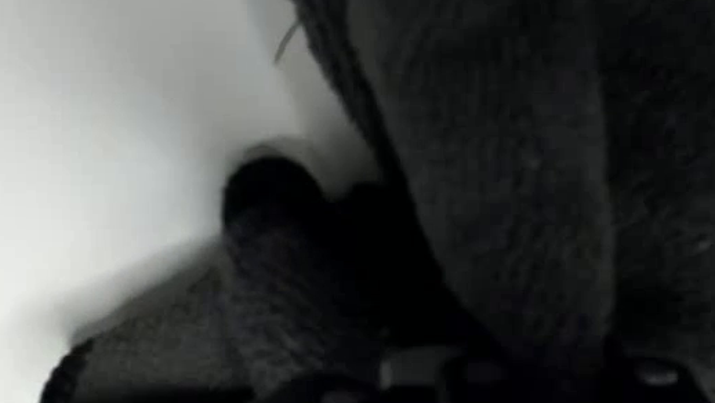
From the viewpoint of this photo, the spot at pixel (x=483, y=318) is 5.6 inches away.
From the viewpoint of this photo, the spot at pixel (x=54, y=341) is 7.3 inches away.
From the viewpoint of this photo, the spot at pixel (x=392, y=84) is 5.5 inches away.
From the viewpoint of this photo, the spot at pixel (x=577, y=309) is 5.3 inches away.
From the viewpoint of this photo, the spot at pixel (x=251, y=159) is 6.8 inches away.
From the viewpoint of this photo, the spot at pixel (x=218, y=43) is 6.6 inches away.
